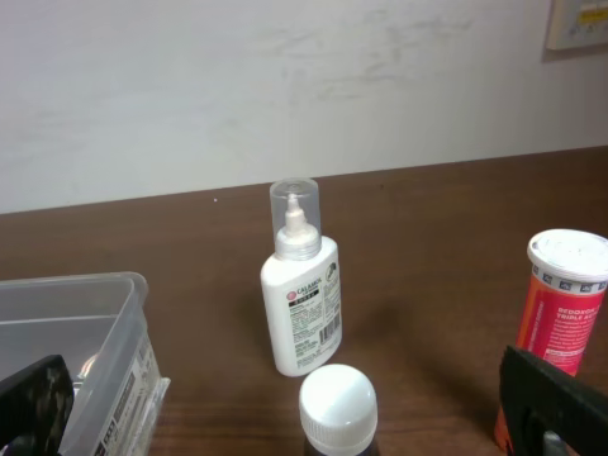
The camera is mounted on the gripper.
Input: If a robot that mixes up left and right were told to grab the one on the right in this view, which of the small white bottle at pixel (302, 270) or the round white cap at pixel (574, 253) would it grab?
Output: the small white bottle
Input: In a left-right flipped copy of this picture, which side would the round white cap at pixel (574, 253) be on relative to the small white bottle at pixel (302, 270), left or right?
Output: left
